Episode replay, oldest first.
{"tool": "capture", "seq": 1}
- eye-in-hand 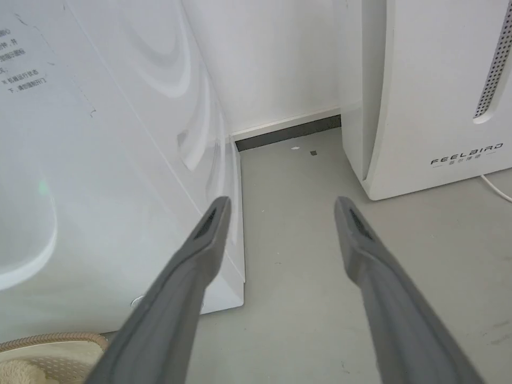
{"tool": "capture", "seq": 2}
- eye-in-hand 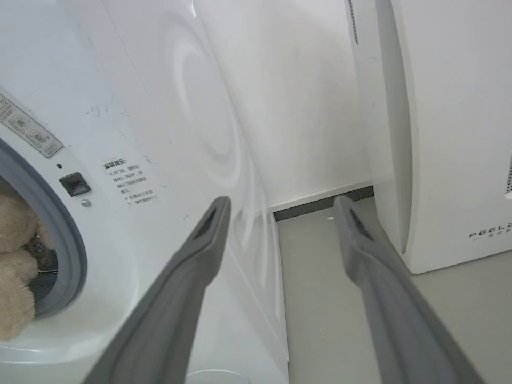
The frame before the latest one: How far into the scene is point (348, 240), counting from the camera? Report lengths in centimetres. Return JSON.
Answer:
{"result_cm": 8.7}
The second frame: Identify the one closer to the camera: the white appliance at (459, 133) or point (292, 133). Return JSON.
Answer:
{"result": "white appliance at (459, 133)"}
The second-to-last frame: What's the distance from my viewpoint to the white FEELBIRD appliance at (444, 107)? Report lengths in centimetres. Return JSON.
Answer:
{"result_cm": 38.8}
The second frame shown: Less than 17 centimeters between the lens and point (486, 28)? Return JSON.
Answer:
{"result": false}
